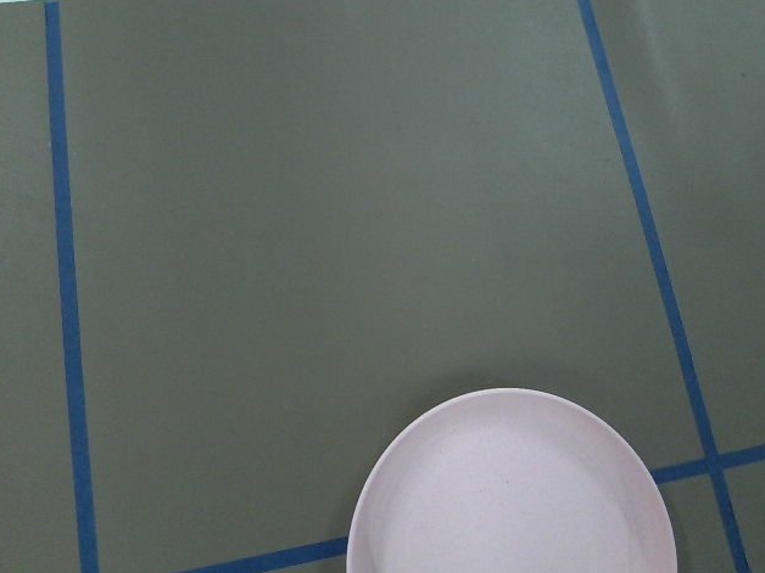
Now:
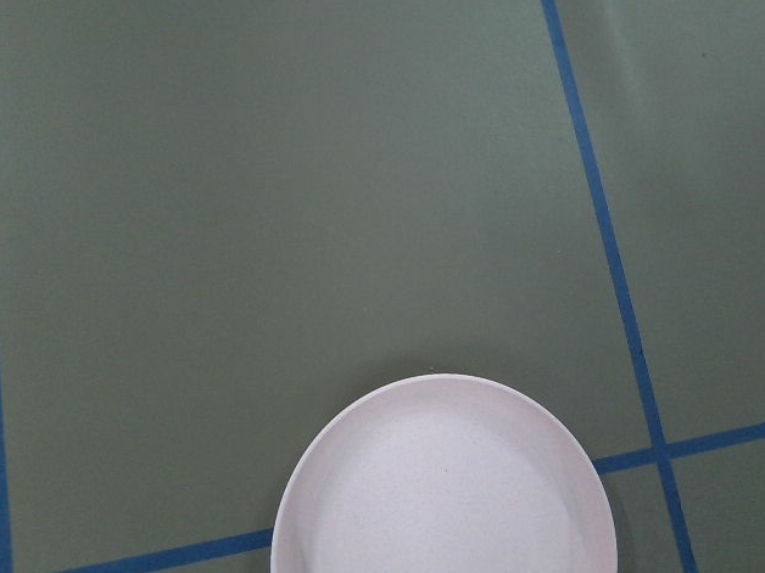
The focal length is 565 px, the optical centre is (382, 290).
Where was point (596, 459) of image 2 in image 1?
[653, 469]
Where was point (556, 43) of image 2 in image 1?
[600, 67]
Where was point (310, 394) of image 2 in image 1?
[374, 408]
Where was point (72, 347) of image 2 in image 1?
[151, 364]
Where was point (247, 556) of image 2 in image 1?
[318, 565]
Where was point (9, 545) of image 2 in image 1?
[94, 555]
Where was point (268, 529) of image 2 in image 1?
[338, 539]
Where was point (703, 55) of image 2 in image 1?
[743, 76]
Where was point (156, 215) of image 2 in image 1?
[226, 238]
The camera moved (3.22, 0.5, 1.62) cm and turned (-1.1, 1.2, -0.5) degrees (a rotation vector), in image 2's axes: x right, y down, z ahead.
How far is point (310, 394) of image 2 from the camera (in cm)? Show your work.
Same point in image 1: (374, 408)
Lens distortion: small
Without the rotation = (374, 408) rotated by (1.1, -1.2, 0.5) degrees = (361, 397)
Disparity in x = 361 - 310 = 51 px
Pixels from centre = 361 - 382 = -21 px
Depth = (focal length · move right - pixels from centre · move ahead) / disparity = (565 · 3.22 - (-21) · 1.62) / 51 = (1819.3 - (-34.02)) / 51 = 1853.32 / 51 = 36.3 cm
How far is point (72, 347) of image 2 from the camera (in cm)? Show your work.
Same point in image 1: (151, 364)
Lens distortion: small
Without the rotation = (151, 364) rotated by (1.1, -1.2, 0.5) degrees = (137, 352)
Disparity in x = 137 - 72 = 65 px
Pixels from centre = 137 - 382 = -245 px
Depth = (focal length · move right - pixels from centre · move ahead) / disparity = (565 · 3.22 - (-245) · 1.62) / 65 = (1819.3 - (-396.9)) / 65 = 2216.2 / 65 = 34.1 cm
